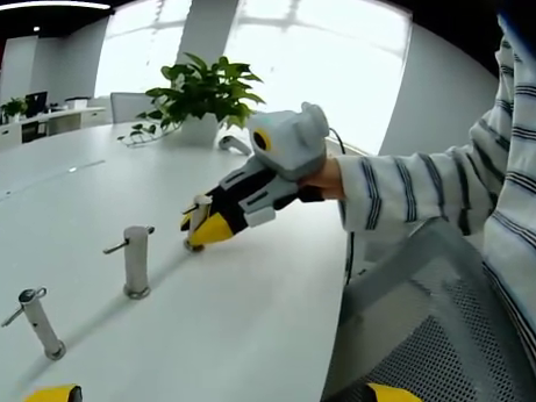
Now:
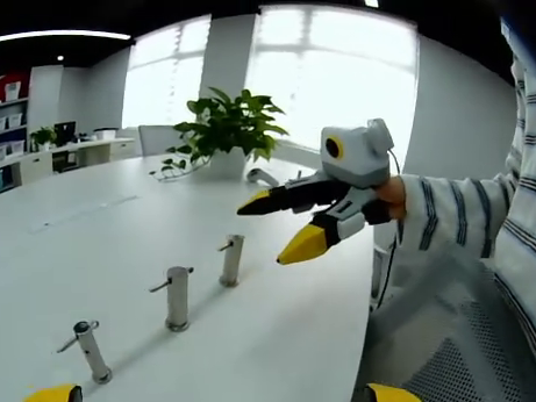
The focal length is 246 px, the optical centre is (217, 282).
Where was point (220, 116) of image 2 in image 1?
[194, 82]
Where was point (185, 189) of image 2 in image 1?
[154, 154]
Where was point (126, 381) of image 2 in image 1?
[80, 355]
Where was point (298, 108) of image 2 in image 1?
[277, 79]
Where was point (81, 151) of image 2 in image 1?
[52, 121]
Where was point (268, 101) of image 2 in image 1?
[245, 69]
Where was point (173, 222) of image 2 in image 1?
[139, 186]
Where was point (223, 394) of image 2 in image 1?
[186, 368]
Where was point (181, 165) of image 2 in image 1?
[151, 130]
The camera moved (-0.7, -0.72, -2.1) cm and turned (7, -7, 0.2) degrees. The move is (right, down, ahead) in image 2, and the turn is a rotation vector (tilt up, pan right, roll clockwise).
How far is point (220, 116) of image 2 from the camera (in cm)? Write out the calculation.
In image 1: (194, 82)
Lens distortion: too large to triangulate
Estimated depth ≈ 72.5 cm
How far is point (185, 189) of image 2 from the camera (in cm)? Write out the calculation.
In image 1: (154, 154)
Lens distortion: too large to triangulate
Estimated depth ≈ 67.6 cm
